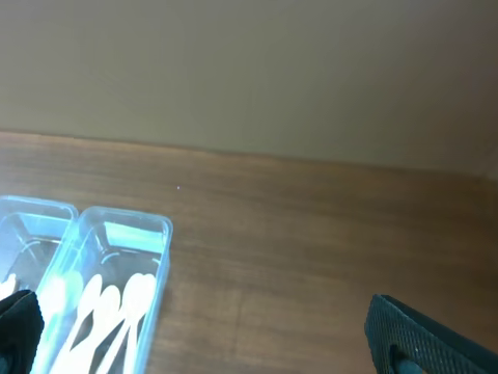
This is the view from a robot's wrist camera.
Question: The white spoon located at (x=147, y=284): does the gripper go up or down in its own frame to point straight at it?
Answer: down

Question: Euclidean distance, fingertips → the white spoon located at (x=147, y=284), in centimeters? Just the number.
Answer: 40.2

